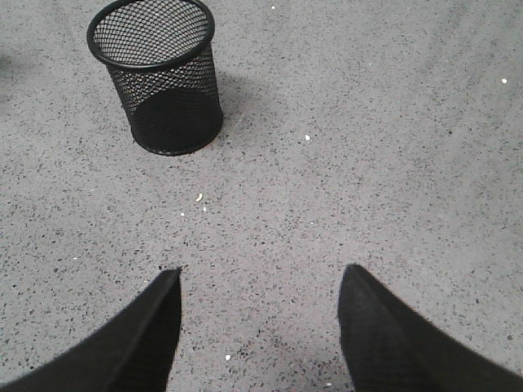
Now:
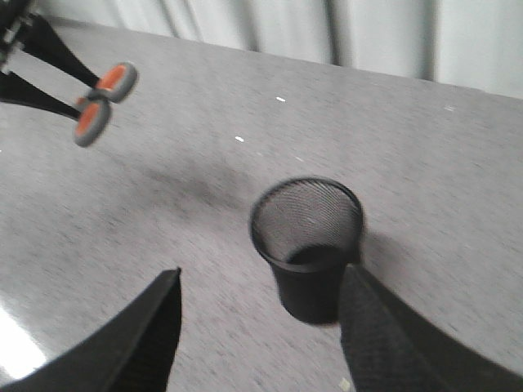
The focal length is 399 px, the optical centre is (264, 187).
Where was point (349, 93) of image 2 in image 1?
out of view
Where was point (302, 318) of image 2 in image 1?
[157, 151]
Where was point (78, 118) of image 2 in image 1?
out of view
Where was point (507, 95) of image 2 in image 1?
out of view
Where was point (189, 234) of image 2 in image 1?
[21, 87]
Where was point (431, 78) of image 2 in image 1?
out of view
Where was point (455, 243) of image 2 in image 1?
[302, 78]
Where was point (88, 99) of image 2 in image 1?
out of view
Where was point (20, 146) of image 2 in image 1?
out of view
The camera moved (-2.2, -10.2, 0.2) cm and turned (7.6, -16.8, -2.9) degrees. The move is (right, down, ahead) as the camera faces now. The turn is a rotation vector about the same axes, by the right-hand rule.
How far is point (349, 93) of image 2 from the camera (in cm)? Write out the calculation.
In image 1: out of view, so can't triangulate
Depth: about 55.7 cm
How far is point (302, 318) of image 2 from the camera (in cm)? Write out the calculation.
In image 1: (157, 151)
Lens distortion: small
Without the rotation = (157, 151) rotated by (-7.6, 16.8, 2.9) degrees = (277, 202)
Parallax in y = 202 - 318 = -116 px
Pixels from centre = 202 - 187 = 15 px
Depth = (focal length * move down - pixels from centre * move ahead) / parallax = (399 * (-10.2) - 15 * 0.2) / (-116) = (-4069.8 - 3) / (-116) = -4072.8 / (-116) = 35.1 cm
